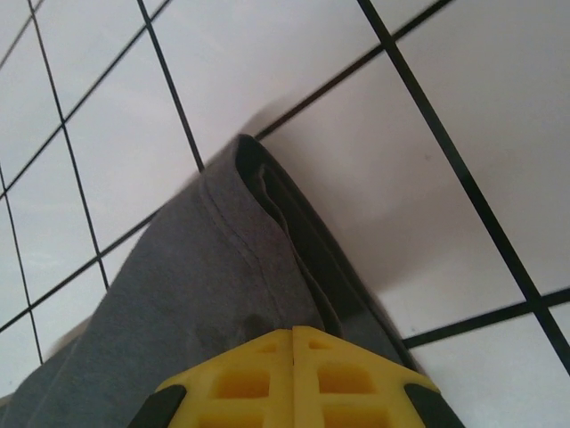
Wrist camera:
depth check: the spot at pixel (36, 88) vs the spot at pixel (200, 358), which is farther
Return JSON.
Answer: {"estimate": "spot at pixel (36, 88)"}
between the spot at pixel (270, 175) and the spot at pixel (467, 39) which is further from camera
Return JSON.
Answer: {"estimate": "spot at pixel (270, 175)"}
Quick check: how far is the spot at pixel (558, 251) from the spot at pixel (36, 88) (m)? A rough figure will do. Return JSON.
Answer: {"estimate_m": 0.33}
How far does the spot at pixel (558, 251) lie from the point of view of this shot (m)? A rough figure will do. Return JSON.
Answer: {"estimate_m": 0.10}
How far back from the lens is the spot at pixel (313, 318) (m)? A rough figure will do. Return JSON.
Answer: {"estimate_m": 0.12}
